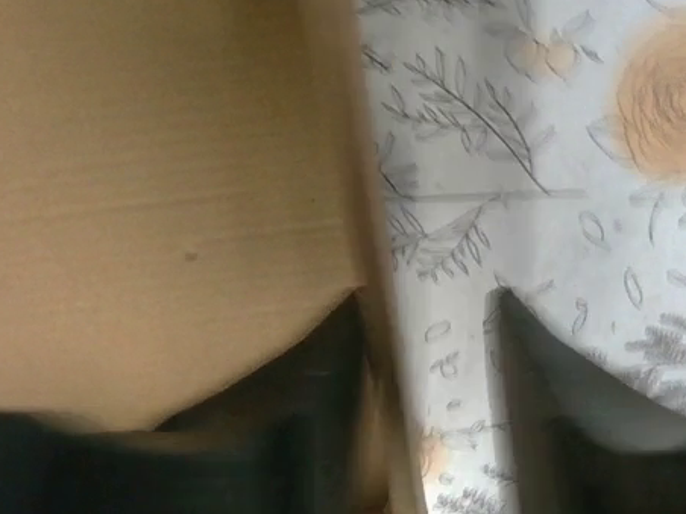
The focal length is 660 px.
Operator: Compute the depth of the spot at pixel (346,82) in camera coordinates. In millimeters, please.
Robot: 167 mm
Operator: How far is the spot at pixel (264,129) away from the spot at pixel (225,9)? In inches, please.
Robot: 1.2 in
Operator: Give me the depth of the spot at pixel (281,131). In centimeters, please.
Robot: 17.5 cm
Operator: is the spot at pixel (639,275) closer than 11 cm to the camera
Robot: No
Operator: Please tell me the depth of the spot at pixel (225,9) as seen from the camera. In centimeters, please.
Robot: 16.4 cm
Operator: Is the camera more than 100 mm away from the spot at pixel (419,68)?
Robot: Yes
